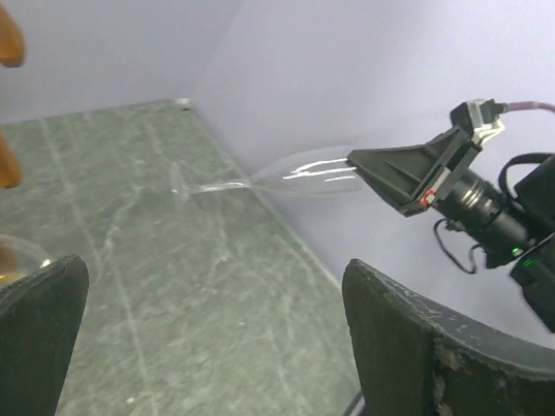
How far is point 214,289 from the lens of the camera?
0.73 meters

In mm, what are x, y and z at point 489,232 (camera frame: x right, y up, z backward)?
(215, -25, -477)

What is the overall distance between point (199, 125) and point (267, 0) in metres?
0.29

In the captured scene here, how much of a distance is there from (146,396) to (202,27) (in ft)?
2.24

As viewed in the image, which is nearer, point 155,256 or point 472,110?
point 472,110

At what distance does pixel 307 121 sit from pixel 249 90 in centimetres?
15.2

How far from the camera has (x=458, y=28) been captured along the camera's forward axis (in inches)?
28.35

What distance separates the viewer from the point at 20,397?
96mm

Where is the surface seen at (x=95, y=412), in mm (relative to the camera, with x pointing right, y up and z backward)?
(-216, -243, -506)

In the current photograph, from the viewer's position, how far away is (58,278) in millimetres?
117

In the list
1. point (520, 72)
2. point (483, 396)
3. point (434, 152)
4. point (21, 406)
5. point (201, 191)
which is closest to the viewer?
point (483, 396)

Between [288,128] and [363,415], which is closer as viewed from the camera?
[363,415]

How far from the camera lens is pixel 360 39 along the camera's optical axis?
2.636 feet

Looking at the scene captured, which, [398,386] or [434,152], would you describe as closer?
[398,386]

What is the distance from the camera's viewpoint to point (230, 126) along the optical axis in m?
1.01

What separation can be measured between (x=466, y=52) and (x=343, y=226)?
1.258 feet

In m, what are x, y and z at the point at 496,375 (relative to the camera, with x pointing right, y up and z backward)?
(0.030, -0.023, -0.065)

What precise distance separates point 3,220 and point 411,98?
26.53 inches

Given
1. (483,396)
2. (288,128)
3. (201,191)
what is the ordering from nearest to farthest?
(483,396) < (201,191) < (288,128)

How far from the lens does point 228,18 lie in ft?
2.99

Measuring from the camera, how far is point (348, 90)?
0.84 meters

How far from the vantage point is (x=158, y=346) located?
608 millimetres

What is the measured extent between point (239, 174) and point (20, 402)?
2.864ft
